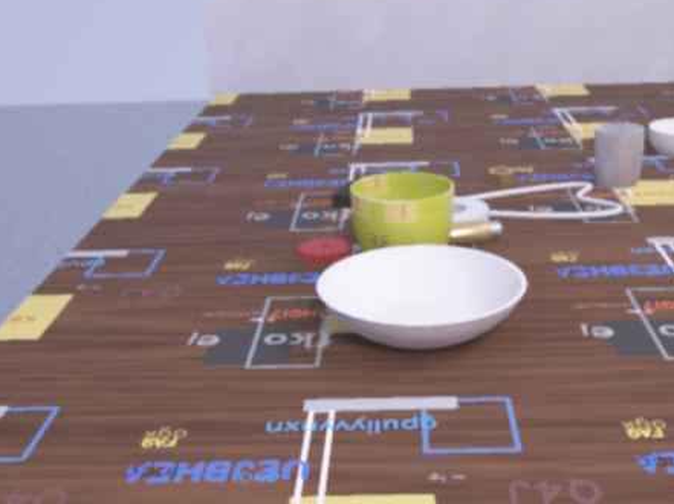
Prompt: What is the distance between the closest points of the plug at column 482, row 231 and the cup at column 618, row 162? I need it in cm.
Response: 19 cm

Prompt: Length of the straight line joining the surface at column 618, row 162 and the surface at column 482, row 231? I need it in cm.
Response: 22 cm

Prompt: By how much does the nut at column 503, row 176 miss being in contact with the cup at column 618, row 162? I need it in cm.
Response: 8 cm

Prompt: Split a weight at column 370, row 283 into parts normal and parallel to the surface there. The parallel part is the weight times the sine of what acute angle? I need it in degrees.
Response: 44°

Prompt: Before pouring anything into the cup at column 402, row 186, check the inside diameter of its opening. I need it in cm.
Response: 8 cm

